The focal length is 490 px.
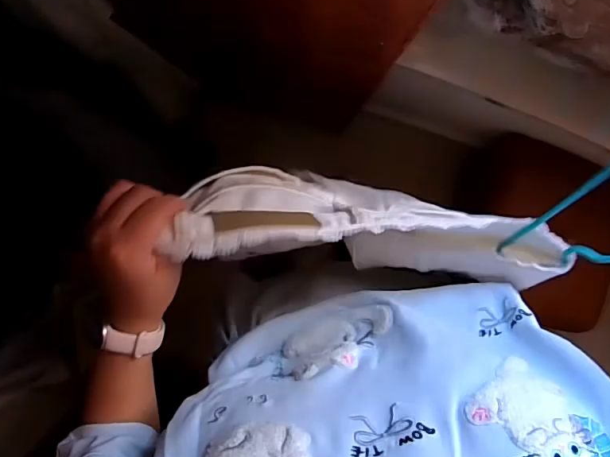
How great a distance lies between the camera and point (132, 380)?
0.341 m

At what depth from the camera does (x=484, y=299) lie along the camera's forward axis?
0.364 meters

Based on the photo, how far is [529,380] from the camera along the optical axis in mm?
255

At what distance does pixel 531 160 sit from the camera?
3.527ft

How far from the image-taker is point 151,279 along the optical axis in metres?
0.316

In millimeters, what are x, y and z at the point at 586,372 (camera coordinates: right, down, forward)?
(181, 94, 266)

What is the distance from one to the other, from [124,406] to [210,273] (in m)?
0.282

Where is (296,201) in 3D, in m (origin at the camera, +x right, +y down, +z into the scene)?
(-0.007, -0.022, 0.397)

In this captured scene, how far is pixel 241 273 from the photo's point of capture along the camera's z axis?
0.609 m

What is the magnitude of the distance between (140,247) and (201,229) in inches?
1.66

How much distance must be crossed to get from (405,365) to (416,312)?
63 millimetres

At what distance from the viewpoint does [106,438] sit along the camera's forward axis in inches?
12.05

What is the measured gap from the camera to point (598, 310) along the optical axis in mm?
1061

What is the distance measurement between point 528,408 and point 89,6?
644 mm

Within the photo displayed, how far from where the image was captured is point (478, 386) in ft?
0.831

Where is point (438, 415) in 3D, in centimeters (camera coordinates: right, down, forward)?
(7.2, 10.2, 24.3)
